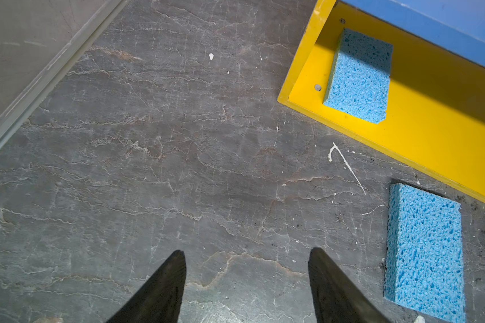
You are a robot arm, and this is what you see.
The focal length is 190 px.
If someone at the camera is told to take the leftmost of the two, which do they pick, the white scratch at (334, 147) or the blue sponge at (425, 266)? -> the white scratch
To keep a tool well away from the white scratch at (334, 147), on which side of the blue sponge at (425, 266) should it wait, left or right in the image? -> right
